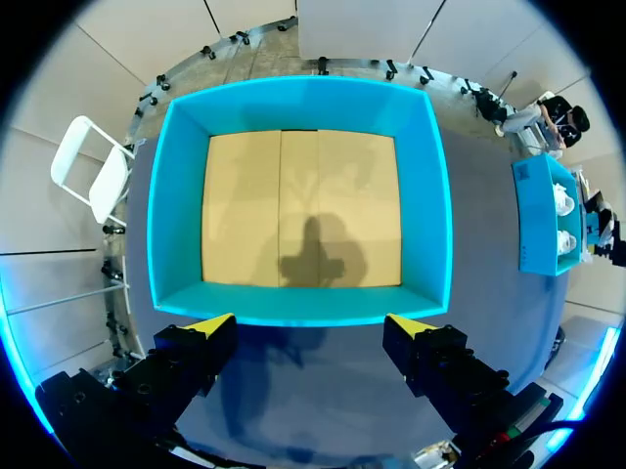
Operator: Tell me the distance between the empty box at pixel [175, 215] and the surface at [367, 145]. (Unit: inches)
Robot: 13.4 in
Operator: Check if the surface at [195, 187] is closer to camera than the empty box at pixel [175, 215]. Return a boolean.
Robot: False
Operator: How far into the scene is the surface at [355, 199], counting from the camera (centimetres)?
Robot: 33.9 cm
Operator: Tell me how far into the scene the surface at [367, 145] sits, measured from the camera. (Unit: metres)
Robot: 0.337 m
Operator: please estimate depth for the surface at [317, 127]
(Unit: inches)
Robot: 13.0 in
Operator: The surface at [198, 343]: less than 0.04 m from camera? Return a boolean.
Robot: False
